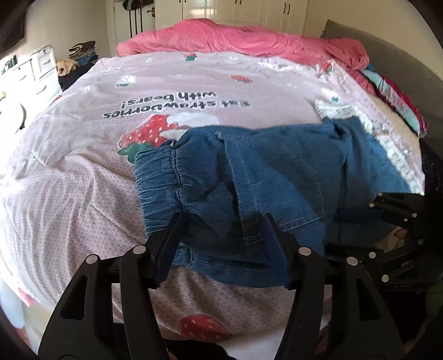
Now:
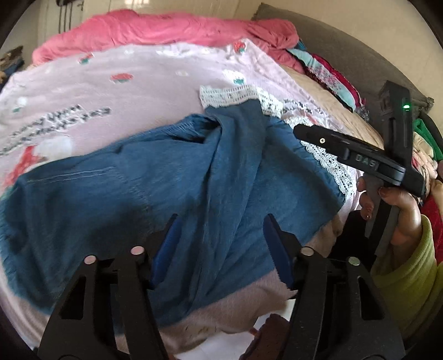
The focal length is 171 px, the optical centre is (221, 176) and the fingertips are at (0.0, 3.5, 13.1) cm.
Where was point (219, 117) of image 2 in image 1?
[342, 126]
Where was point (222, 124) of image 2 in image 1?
[346, 131]
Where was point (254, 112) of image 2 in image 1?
[360, 126]
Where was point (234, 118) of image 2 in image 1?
[349, 129]
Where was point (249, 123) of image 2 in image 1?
[361, 135]
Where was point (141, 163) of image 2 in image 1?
[308, 146]
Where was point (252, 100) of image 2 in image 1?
[355, 117]
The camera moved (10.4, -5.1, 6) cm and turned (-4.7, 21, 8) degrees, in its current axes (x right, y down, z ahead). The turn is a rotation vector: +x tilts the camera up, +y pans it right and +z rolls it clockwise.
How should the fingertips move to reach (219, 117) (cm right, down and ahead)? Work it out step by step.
Same point in image 1: (342, 126)
Lens distortion: too large to triangulate
Depth: about 22.9 cm
Right of the camera: about -0.3 cm
Down from the camera: about -8.3 cm
From the fingertips = (right, down, depth) - fingertips = (-0.3, -8.3, 22.9) - (0.0, 3.5, 13.1) = (-0.3, -11.8, 9.8) cm
Would the fingertips close on that exact spot? no
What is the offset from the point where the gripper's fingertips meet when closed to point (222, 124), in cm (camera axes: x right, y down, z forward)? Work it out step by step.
Same point in image 1: (346, 131)
Lens distortion: too large to triangulate
Depth: about 22.1 cm
Right of the camera: about 0.1 cm
Down from the camera: about -7.0 cm
From the fingertips = (right, down, depth) - fingertips = (0.1, -7.0, 22.1) - (0.0, 3.5, 13.1) = (0.1, -10.5, 9.0) cm
Would the fingertips close on that exact spot? no
